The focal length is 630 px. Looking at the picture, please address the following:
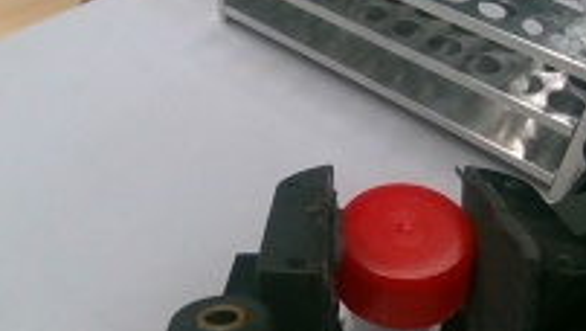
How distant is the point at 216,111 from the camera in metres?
0.354

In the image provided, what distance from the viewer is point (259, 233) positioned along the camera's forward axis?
0.289 m

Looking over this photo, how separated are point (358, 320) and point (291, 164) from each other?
0.228 meters

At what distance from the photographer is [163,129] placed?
343 mm

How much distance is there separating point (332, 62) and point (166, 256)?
154mm

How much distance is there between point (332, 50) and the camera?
36.9cm

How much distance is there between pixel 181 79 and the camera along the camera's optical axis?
376 mm

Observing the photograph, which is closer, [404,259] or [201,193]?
[404,259]

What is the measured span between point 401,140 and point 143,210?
138mm

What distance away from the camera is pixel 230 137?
33.8 centimetres

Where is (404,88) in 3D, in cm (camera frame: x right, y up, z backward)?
(6.1, 4.2, -34.5)

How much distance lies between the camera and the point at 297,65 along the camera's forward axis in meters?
0.387

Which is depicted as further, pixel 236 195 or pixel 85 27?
pixel 85 27

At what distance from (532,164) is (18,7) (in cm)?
37.3

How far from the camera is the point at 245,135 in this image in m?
0.341

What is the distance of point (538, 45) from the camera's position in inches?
10.88

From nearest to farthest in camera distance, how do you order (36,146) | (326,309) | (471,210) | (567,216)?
1. (326,309)
2. (471,210)
3. (567,216)
4. (36,146)

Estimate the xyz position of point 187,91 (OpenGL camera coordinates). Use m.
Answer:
(-0.059, 0.041, -0.367)

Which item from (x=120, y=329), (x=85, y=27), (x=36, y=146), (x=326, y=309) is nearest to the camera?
(x=326, y=309)

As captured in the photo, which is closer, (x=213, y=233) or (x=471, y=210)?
(x=471, y=210)

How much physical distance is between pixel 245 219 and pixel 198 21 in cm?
17.7

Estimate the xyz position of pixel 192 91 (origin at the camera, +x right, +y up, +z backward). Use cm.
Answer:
(-5.6, 4.1, -36.7)

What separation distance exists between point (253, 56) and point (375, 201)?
302mm
